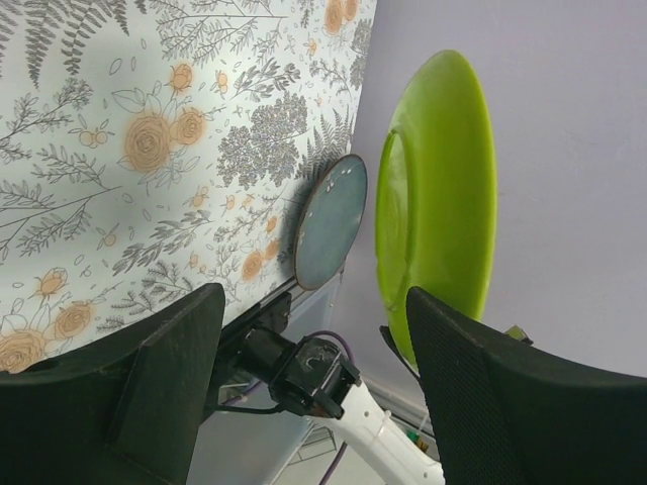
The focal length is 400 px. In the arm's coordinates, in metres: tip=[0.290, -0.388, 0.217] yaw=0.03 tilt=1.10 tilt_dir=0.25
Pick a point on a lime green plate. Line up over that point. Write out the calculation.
Lime green plate: at (437, 186)
Going straight down, the gripper lands at: (9, 175)
Offset right in the image ≈ 0.037 m
Offset up in the image ≈ 0.035 m (measured in the arm's xy plane; from this camera angle, the point appears below the landing spot)
Image right, in the arm's axes = (cos(yaw), sin(yaw)) = (cos(0.03), sin(0.03)) = (1.000, 0.030)
Image up, in the arm's axes = (-sin(yaw), cos(yaw)) = (-0.030, 1.000)
Move = offset right * image right + offset up * image up = 0.037 * (1.000, 0.030) + 0.035 * (-0.030, 1.000) = (0.036, 0.036) m
New position = tip + move = (0.290, -0.388) + (0.036, 0.036) = (0.326, -0.352) m
Distance to move = sqrt(0.036^2 + 0.036^2) = 0.051 m
Already lined up (within 0.02 m)? 0.051 >= 0.02, so no
